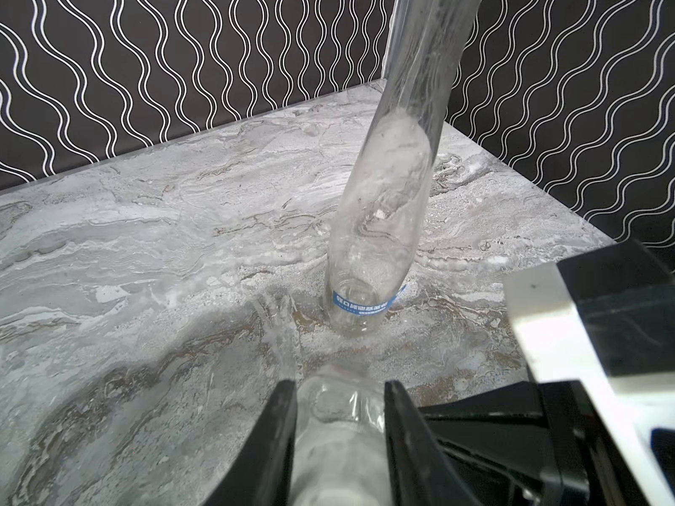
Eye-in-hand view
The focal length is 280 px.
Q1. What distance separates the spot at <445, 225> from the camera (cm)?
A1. 43.7 cm

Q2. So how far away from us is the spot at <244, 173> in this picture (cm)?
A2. 45.7 cm

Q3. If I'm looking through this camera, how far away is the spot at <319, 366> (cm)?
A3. 31.0 cm

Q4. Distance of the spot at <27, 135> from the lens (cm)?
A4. 40.2 cm

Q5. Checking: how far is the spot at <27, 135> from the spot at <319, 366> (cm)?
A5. 50.4 cm

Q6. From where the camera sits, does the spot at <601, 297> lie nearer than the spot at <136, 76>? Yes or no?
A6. yes

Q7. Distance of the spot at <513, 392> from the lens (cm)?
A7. 15.1 cm

